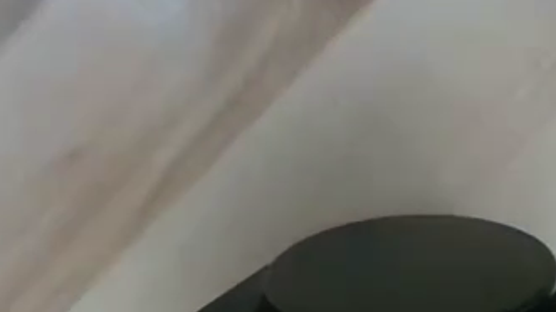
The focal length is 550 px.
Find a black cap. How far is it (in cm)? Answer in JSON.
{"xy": [403, 294], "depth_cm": 8.5}
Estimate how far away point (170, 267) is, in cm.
11.5
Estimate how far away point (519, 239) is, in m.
0.098
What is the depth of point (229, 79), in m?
0.108
